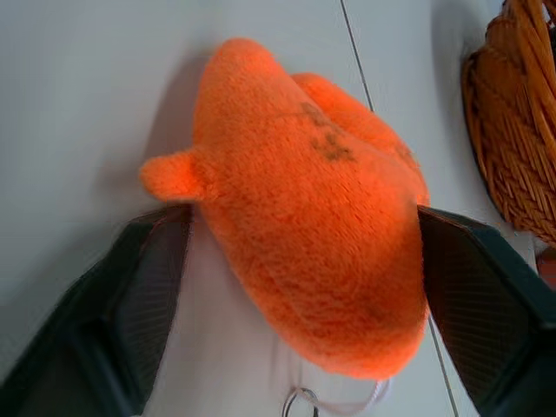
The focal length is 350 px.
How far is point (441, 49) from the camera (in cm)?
28.1
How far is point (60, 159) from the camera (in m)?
0.09
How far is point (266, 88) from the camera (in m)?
0.10
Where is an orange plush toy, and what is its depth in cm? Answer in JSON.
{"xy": [307, 188], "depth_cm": 8.3}
